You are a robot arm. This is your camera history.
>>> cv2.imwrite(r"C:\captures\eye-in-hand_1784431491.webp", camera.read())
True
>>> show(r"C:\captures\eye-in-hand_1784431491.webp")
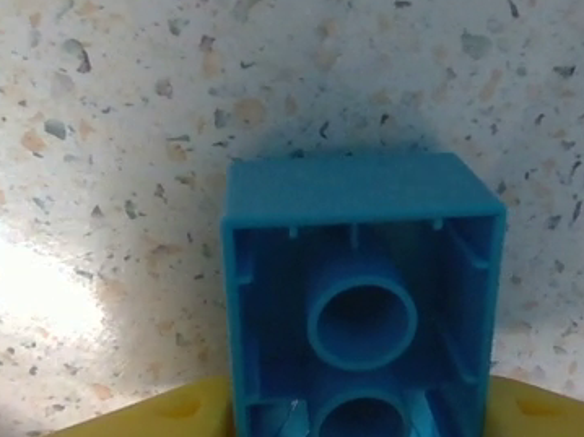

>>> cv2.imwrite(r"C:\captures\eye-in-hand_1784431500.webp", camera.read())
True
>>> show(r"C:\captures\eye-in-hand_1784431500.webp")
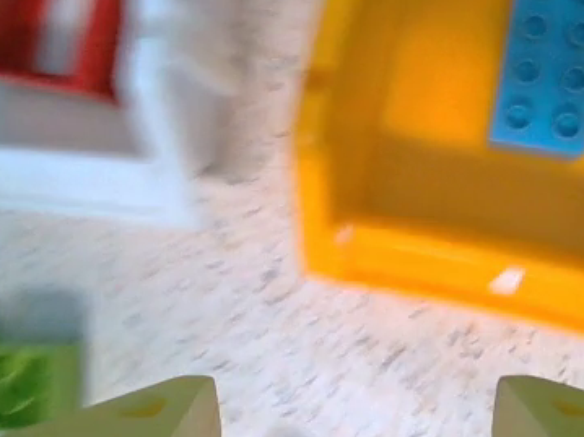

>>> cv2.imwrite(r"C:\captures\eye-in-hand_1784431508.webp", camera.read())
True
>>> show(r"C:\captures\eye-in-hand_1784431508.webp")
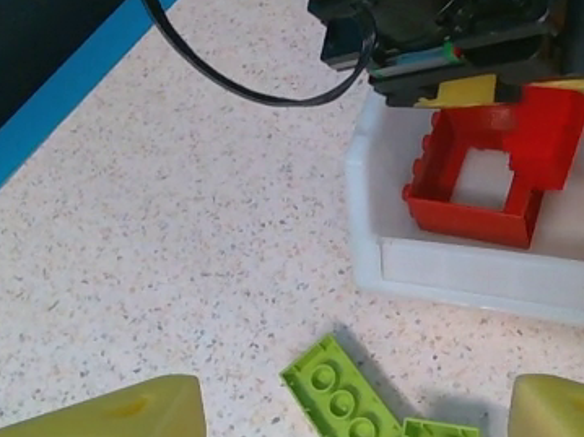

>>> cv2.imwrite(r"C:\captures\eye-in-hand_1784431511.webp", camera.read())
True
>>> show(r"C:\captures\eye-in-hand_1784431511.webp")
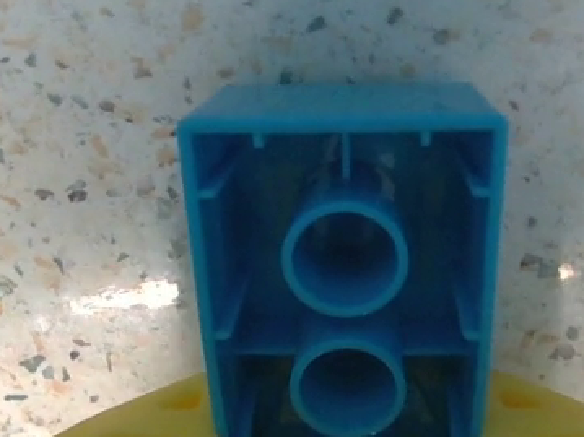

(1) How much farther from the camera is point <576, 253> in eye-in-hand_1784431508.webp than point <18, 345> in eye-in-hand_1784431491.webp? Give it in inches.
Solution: 7.6 in.
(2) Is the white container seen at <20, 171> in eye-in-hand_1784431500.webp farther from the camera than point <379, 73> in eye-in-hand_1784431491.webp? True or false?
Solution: True.
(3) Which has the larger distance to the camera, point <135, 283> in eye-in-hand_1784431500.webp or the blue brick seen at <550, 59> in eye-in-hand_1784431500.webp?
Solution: Point <135, 283> in eye-in-hand_1784431500.webp.
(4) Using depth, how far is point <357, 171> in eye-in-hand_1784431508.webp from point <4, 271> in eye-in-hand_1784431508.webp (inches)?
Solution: 11.2 in.
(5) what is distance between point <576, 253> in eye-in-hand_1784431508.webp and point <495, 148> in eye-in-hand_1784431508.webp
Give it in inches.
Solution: 2.9 in.
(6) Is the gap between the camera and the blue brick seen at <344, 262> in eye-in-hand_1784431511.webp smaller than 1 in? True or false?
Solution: False.
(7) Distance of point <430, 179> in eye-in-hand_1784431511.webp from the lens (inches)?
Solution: 3.1 in.
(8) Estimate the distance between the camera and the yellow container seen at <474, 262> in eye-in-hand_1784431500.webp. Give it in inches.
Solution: 7.3 in.
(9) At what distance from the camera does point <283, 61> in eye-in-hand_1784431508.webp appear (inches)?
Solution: 17.9 in.
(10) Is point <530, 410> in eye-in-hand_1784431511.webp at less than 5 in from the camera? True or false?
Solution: True.
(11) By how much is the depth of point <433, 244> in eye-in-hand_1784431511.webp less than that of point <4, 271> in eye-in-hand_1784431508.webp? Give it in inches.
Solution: 14.6 in.
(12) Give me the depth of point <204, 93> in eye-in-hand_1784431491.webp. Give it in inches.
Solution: 3.4 in.
